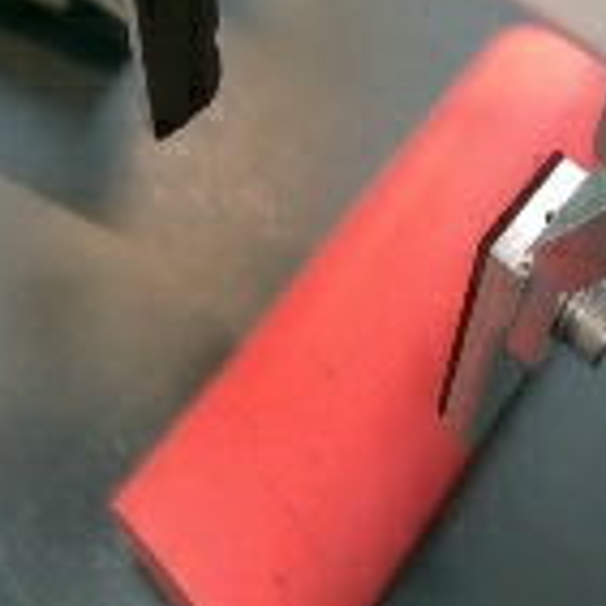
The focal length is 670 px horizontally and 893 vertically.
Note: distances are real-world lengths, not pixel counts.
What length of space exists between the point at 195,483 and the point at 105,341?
0.069 m

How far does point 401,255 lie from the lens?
15.7cm

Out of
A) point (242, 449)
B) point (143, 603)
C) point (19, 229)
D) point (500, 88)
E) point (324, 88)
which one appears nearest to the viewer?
point (242, 449)

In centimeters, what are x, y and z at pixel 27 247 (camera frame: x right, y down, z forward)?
(-8.5, -1.3, 20.5)

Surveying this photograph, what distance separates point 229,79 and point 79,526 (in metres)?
0.126

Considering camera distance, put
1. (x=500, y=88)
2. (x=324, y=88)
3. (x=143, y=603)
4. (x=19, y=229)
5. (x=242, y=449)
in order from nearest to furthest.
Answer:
(x=242, y=449), (x=143, y=603), (x=500, y=88), (x=19, y=229), (x=324, y=88)

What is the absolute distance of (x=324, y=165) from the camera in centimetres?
21.9

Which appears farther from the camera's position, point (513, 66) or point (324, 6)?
point (324, 6)

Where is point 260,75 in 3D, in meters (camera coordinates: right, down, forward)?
(-0.015, -0.059, 0.236)

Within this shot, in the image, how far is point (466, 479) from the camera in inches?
6.82

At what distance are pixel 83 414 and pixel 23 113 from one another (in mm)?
93

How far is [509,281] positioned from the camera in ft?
0.390

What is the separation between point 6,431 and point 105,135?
83 mm

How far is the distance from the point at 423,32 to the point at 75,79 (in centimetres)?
12.4

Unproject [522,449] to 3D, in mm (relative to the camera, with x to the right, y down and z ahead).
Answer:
(58, 29, 177)

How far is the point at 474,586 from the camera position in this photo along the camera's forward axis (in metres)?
0.161

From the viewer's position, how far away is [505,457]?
0.176 meters

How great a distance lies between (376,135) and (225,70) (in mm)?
56

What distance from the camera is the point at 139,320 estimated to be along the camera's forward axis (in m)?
0.194

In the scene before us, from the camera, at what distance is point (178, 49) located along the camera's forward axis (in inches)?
6.52

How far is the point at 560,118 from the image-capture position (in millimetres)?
176

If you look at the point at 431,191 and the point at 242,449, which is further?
the point at 431,191

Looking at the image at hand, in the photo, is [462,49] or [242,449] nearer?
[242,449]
